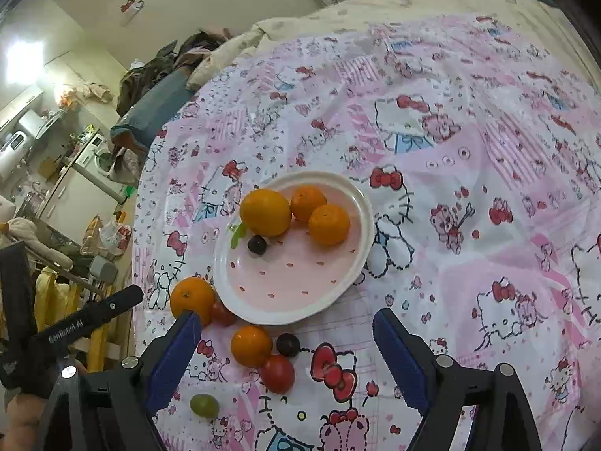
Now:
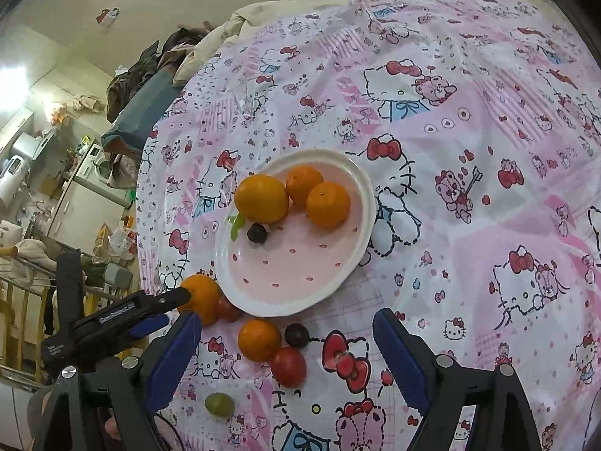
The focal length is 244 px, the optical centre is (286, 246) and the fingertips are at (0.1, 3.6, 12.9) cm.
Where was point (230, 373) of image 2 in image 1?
[217, 376]
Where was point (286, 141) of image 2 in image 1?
[293, 160]
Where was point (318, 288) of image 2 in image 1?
[313, 302]
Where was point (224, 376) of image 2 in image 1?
[211, 378]
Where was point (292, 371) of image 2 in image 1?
[281, 378]
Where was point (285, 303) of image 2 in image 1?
[279, 313]
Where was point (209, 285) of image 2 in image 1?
[204, 289]
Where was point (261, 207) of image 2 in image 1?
[266, 221]
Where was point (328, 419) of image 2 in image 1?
[313, 425]
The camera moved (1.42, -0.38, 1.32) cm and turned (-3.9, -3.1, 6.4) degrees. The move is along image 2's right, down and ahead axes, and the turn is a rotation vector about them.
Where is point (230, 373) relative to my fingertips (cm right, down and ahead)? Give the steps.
Same point in image 1: (217, 376)
Lens distortion: significant, but it mostly cancels in the depth
Corrected for the turn = (217, 376) rotated by (3.9, 3.1, -6.4) degrees = (246, 360)
Disparity in x = 246 − 230 = 16 px
Pixels from centre = 246 − 286 = -40 px
Depth = (focal length × move right − pixels from centre × move ahead) ÷ disparity = (244 × 1.42 − (-40) × 1.32) ÷ 16 = (346.48 − (-52.8)) ÷ 16 = 399.28 ÷ 16 = 25.0 cm
Right of the camera ≈ -6.6 cm
Down from the camera ≈ 14.8 cm
Offset = (right, down, depth) − fingertips = (-6.6, 14.8, 25.0) − (0.1, 3.6, 12.9) = (-6.7, 11.2, 12.1) cm
Is that point where the fingertips would close? no
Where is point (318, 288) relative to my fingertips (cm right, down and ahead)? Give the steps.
Same point in image 1: (313, 302)
Lens distortion: small
Corrected for the turn = (313, 302) rotated by (3.9, 3.1, -6.4) degrees = (331, 281)
Disparity in x = 331 − 318 = 13 px
Pixels from centre = 331 − 286 = 45 px
Depth = (focal length × move right − pixels from centre × move ahead) ÷ disparity = (244 × 1.42 − 45 × 1.32) ÷ 13 = (346.48 − 59.4) ÷ 13 = 287.08 ÷ 13 = 22.1 cm
Right of the camera = (x − centre x) × depth ÷ focal length = (318 − 286) × 22.1 ÷ 244 = 2.9 cm
Down from the camera = (y − centre y) × depth ÷ focal length = (288 − 246) × 22.1 ÷ 244 = 3.8 cm
Offset = (right, down, depth) − fingertips = (2.9, 3.8, 22.1) − (0.1, 3.6, 12.9) = (2.8, 0.2, 9.2) cm
Is that point where the fingertips would close? no
